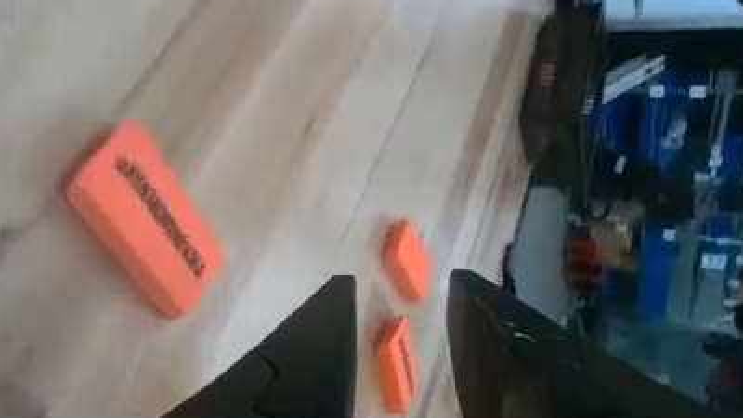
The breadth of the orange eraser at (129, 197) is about one inch.
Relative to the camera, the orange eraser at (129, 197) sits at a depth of six inches.
